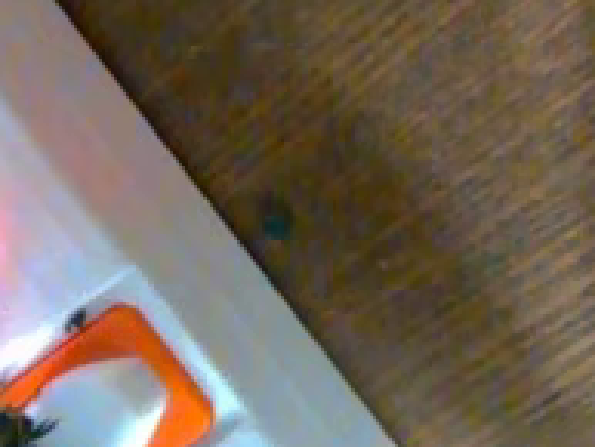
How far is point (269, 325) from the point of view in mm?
117

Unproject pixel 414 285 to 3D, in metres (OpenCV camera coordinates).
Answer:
(0.014, 0.007, 0.118)

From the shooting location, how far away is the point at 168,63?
12.2cm

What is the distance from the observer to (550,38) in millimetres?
102

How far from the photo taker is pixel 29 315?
0.107 m

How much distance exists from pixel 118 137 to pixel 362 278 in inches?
1.25

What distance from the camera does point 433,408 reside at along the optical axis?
12.2 cm

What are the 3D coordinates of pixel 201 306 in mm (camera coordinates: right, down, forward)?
(-9, 8, 110)

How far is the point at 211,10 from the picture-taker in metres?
0.118

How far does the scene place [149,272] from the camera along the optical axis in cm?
10.8

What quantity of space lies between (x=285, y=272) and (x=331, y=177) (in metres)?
0.014

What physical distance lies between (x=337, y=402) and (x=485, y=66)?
0.137 feet

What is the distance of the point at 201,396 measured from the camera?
108mm

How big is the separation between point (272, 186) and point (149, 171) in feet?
0.047

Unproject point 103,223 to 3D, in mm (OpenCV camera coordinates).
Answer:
(-19, 0, 107)

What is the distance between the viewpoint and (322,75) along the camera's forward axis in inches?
4.52
